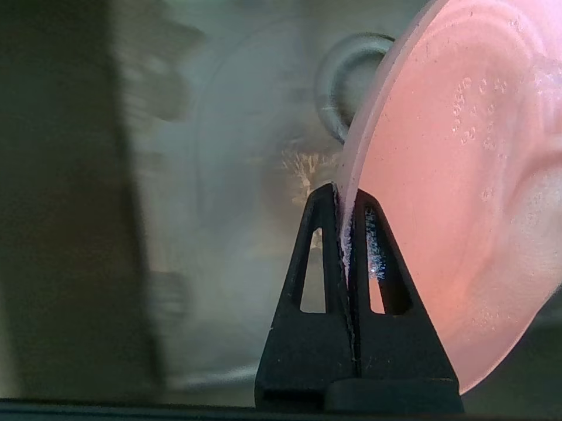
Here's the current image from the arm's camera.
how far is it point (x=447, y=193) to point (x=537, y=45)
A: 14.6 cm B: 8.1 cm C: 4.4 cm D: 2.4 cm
B
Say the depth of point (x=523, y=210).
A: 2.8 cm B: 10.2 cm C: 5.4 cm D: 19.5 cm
D
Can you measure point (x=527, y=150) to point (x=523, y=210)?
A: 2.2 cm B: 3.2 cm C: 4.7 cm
B
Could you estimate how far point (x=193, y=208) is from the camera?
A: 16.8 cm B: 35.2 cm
B
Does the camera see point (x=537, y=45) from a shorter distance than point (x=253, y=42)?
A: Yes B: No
A
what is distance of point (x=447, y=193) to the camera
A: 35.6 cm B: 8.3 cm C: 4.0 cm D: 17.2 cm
D
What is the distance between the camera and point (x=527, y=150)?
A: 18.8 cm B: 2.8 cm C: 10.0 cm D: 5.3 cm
A
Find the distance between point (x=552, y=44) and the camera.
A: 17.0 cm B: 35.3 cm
A
